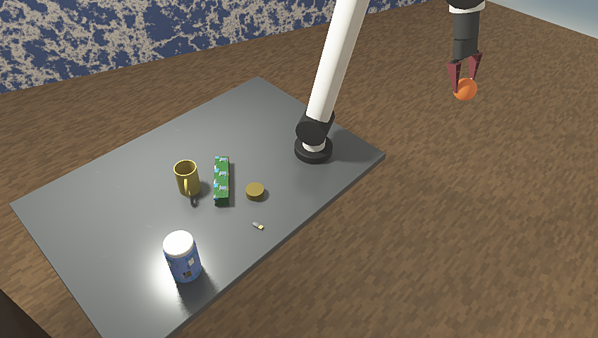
Q: I'm wondering how far the cap @ (254, 191) is from the box @ (221, 181). Reply in plain English.
A: Somewhere around 0.4 ft.
Q: How far is pixel (317, 91) away from the jar @ (182, 256)? Reply in plain English.
A: Looks like 2.0 ft.
Q: Depth of pixel (189, 282) from the viewer? Reply in plain English.
A: 3.5 ft from the camera.
Q: the depth at the mug @ (189, 180)? Reply in plain English.
A: Estimated at 4.0 ft.
Q: how far away is pixel (331, 196) from the camera in this shot
Reply in plain English.
A: Its depth is about 4.3 ft.
Q: Distance of the box @ (221, 181) from the lens? Reply in plain English.
A: Estimated at 4.2 ft.
Q: Between the mug @ (189, 180) and pixel (99, 241), what's the distance? Reply in plain English.
A: 1.0 ft
Q: Guess how far the cap @ (254, 191) is from the lens. Reply in plain English.
A: 4.2 ft, roughly.
